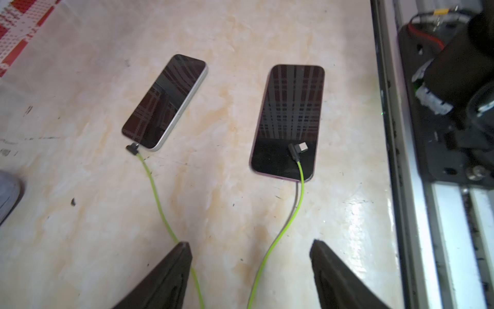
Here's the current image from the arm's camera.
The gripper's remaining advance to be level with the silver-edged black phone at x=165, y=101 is 8 in.
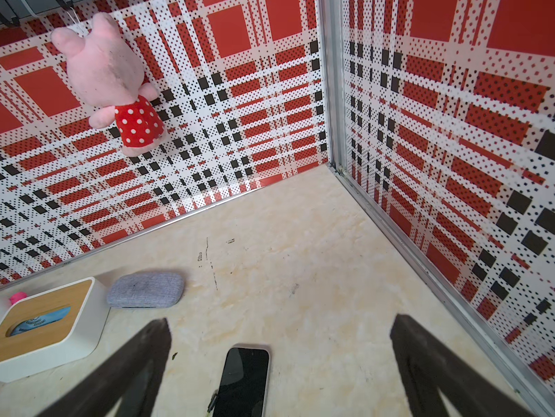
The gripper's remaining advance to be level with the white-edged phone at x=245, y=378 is 5 in.
